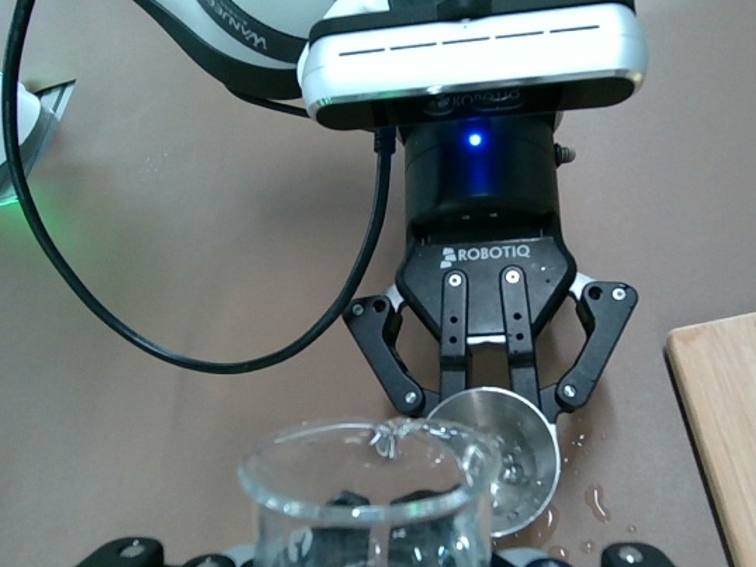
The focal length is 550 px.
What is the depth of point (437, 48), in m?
0.19
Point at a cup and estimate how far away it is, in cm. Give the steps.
Location: (374, 549)
Endpoints: (257, 537), (489, 537)
Span in pixels = 489 - 257 = 232 px
Physical span ≈ 5.2 cm
Depth = focal length × physical span / span in pixels = 550 × 5.2 / 232 = 12.3 cm
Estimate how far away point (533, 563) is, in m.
0.11
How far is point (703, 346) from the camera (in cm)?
29.0
